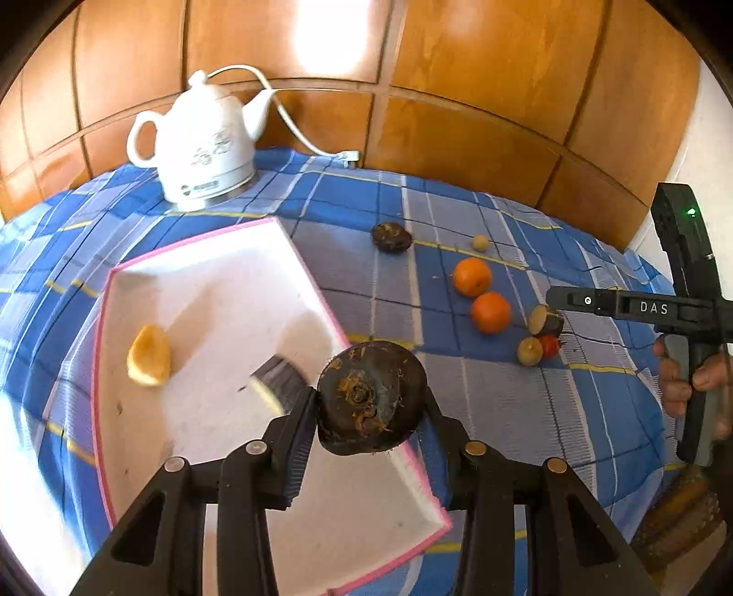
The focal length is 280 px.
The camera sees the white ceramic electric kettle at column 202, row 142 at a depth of 25.4 cm.
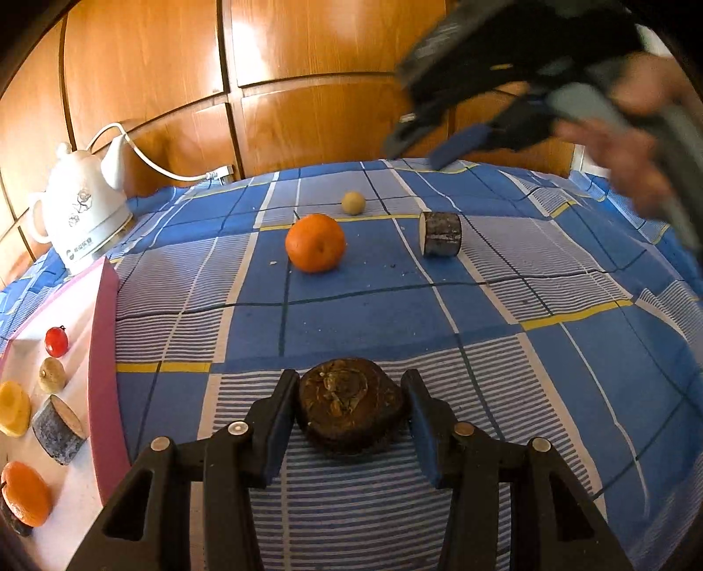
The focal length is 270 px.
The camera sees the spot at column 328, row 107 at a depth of 35.3 cm.
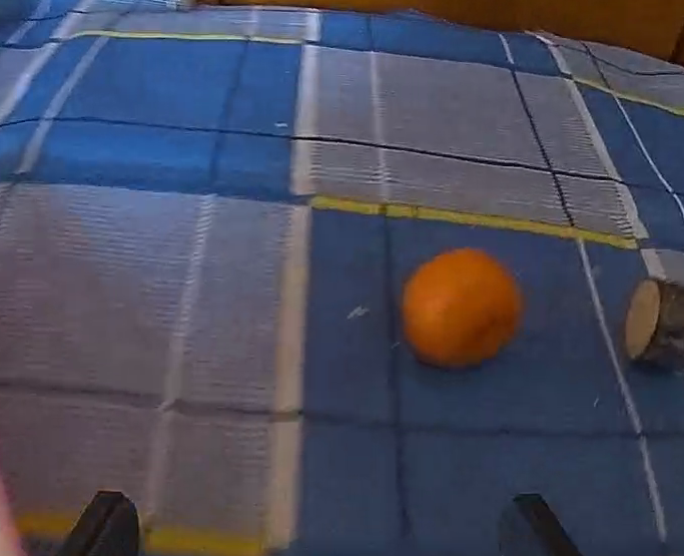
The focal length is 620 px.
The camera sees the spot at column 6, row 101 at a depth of 30.4 cm.
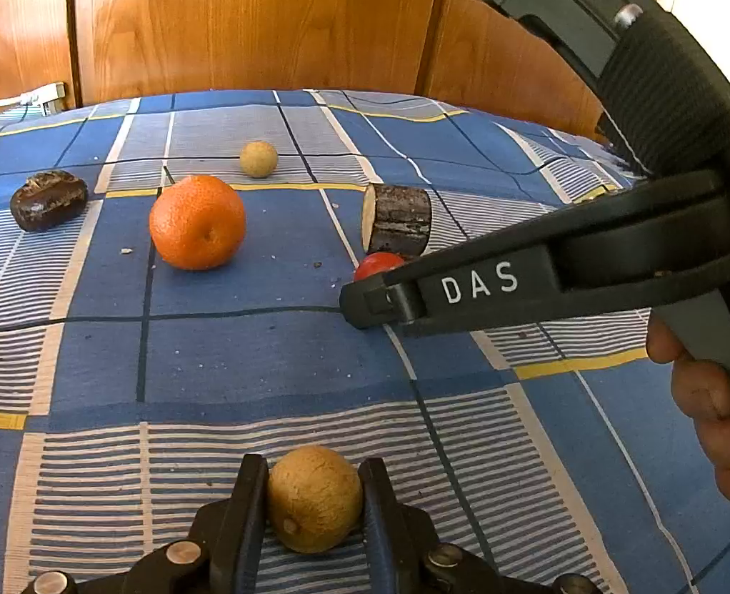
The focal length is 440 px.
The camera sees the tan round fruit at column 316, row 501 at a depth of 9.2 cm.
